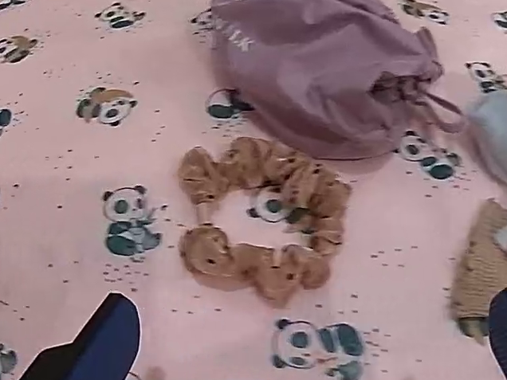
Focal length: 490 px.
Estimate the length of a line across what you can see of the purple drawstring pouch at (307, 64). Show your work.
True size ≈ 13.1 cm
Edges: (212, 35), (457, 111)
Size in pixels = √((457 − 212)² + (111 − 35)²) = 257 px
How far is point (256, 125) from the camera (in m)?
0.245
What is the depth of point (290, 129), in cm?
23.0
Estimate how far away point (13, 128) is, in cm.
22.8
